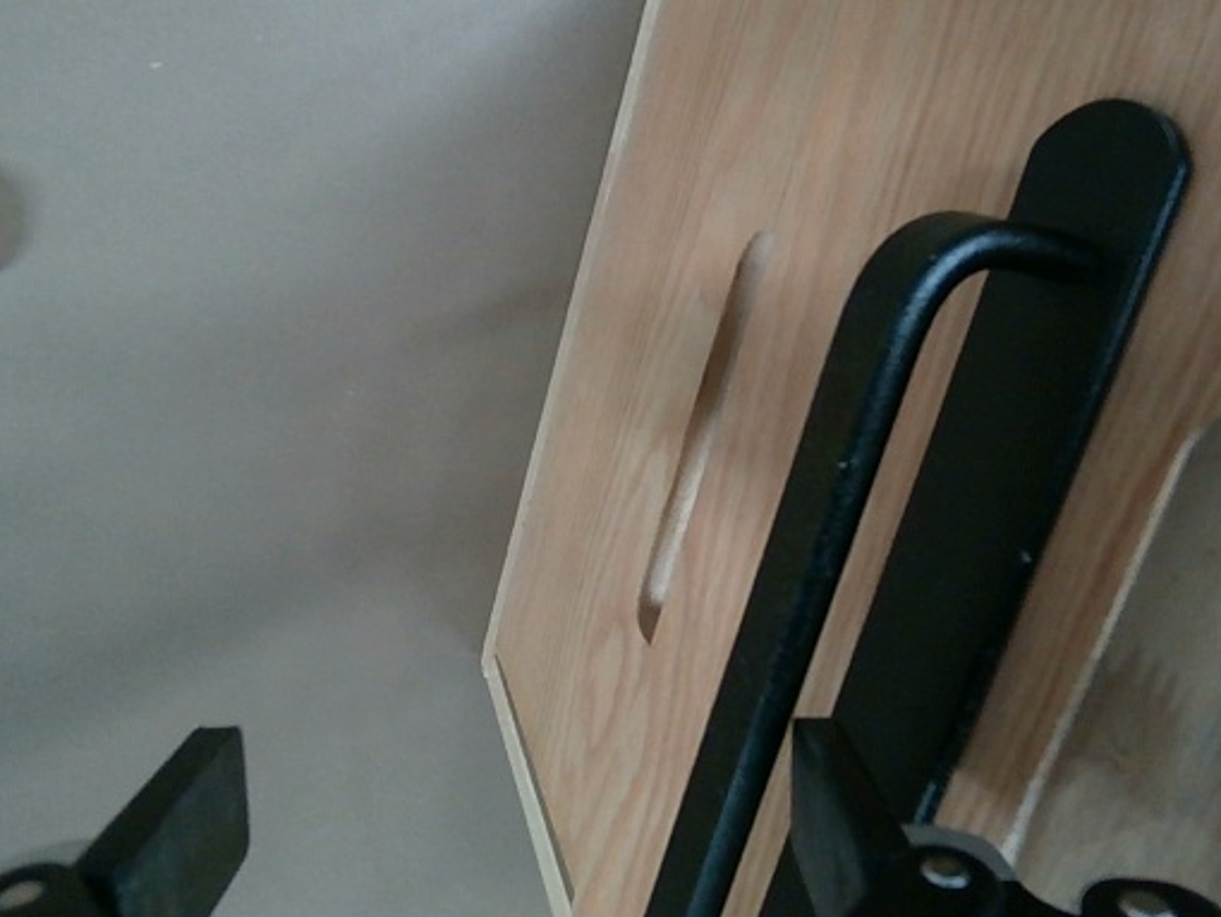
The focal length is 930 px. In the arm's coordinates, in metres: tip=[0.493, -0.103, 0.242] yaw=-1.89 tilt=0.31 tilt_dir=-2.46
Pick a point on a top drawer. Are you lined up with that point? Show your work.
Top drawer: pixel (934, 168)
Spot straight below the gripper: (396, 344)
Gap right in the image ≈ 0.093 m
Gap up in the image ≈ 0.085 m
Image right, in the arm's axes = (cos(yaw), sin(yaw)) = (cos(-1.89), sin(-1.89)) = (-0.314, -0.949)
Image up, in the arm's axes = (-sin(yaw), cos(yaw)) = (0.949, -0.314)
Move = gap right × image right + gap up × image up = 0.093 × (-0.314, -0.949) + 0.085 × (0.949, -0.314) = (0.051, -0.115) m
New position = tip + move = (0.493, -0.103) + (0.051, -0.115) = (0.544, -0.218) m
Distance to move = √(0.051² + (-0.115)²) = 0.126 m
Lined up (within 0.02 m)? 0.126 ≥ 0.02, so no
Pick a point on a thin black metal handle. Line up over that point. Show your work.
Thin black metal handle: pixel (836, 527)
Spot straight below the gripper: (396, 344)
Gap right in the image ≈ 0.045 m
Gap up in the image ≈ 0.039 m, ignoring height (the point only appears below the landing spot because of the viewpoint)
Image right, in the arm's axes = (cos(yaw), sin(yaw)) = (cos(-1.89), sin(-1.89)) = (-0.314, -0.949)
Image up, in the arm's axes = (-sin(yaw), cos(yaw)) = (0.949, -0.314)
Move = gap right × image right + gap up × image up = 0.045 × (-0.314, -0.949) + 0.039 × (0.949, -0.314) = (0.023, -0.055) m
New position = tip + move = (0.493, -0.103) + (0.023, -0.055) = (0.516, -0.158) m
Distance to move = √(0.023² + (-0.055)²) = 0.060 m
Lined up already (within 0.02 m)? 0.060 ≥ 0.02, so no
